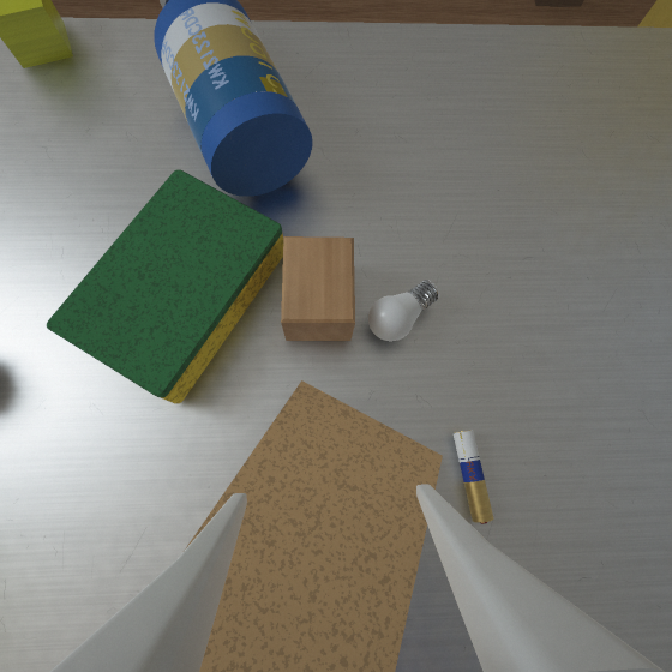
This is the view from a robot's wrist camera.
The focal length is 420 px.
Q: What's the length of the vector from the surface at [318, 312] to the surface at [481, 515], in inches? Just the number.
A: 5.0
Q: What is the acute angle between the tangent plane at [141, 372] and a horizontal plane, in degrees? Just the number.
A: 0
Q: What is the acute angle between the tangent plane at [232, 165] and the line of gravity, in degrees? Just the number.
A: 0
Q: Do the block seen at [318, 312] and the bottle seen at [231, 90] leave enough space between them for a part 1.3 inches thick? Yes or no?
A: Yes.
